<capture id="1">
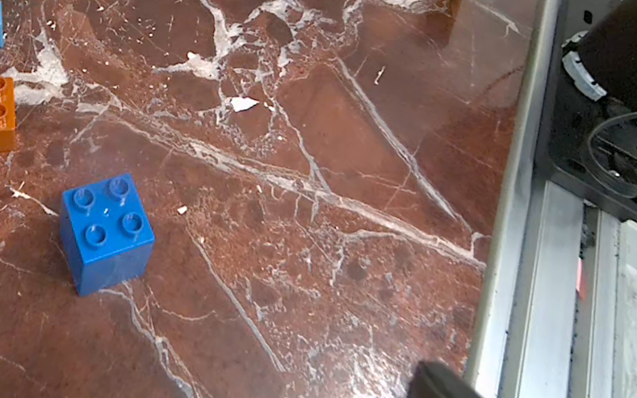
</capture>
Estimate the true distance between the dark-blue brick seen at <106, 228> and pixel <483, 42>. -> They're about 317 millimetres apart.
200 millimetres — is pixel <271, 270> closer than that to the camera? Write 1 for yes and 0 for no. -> 0
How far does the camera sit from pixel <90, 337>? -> I'd say 235 millimetres.
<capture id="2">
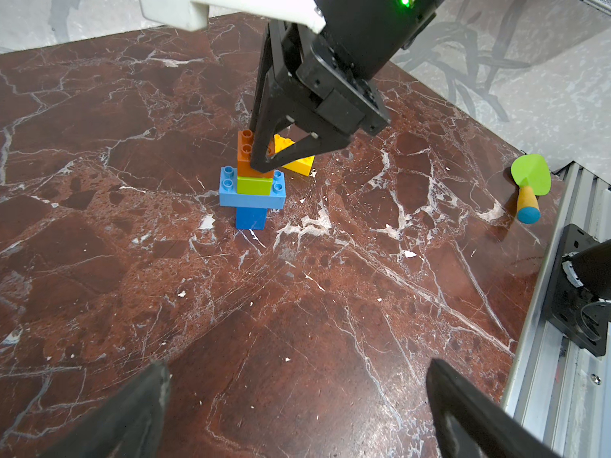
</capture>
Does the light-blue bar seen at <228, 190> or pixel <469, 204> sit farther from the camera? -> That's pixel <469, 204>.
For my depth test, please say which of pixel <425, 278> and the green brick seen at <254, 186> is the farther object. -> It's pixel <425, 278>.
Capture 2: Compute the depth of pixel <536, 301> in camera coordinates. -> Its depth is about 342 millimetres.
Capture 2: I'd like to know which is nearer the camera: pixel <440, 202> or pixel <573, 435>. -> Pixel <573, 435>, it seems.
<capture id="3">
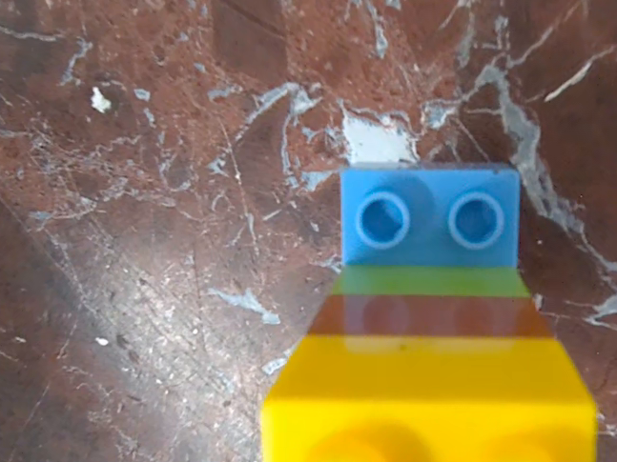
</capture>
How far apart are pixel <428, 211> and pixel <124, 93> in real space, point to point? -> My estimate is 108 millimetres.
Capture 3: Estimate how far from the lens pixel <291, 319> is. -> Somewhere near 187 millimetres.
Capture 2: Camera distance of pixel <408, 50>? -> 648 millimetres from the camera.
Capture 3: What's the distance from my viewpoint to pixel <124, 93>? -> Close to 191 millimetres.
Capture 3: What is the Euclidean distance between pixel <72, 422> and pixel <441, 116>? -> About 142 millimetres.
